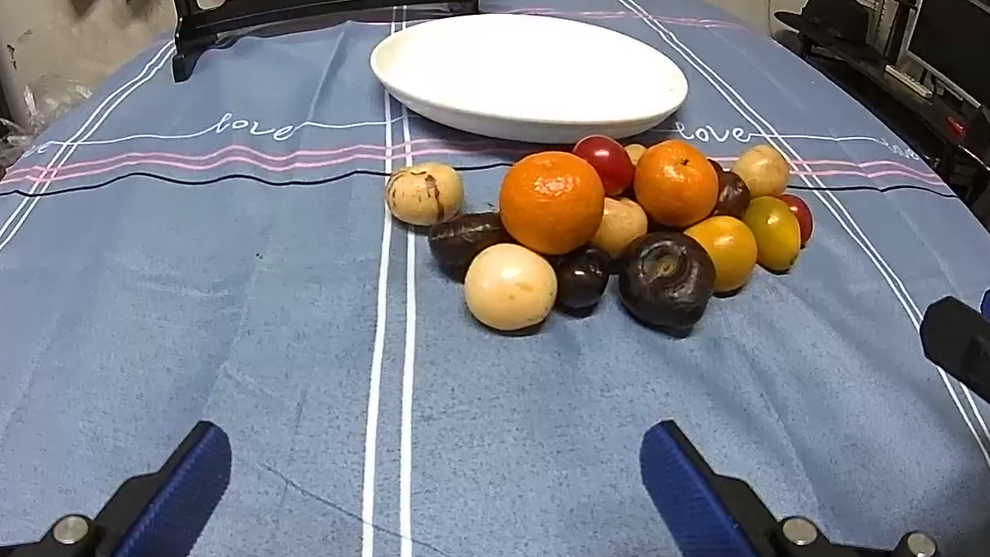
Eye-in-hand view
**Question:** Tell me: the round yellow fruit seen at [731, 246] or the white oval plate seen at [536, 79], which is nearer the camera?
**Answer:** the round yellow fruit

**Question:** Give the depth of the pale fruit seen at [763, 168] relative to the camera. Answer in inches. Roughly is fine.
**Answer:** about 10 in

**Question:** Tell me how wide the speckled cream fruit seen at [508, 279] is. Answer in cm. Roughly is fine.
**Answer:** about 4 cm

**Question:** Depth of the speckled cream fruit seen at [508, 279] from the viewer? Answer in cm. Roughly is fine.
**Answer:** about 21 cm

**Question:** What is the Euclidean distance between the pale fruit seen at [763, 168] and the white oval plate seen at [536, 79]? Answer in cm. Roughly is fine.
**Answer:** about 22 cm

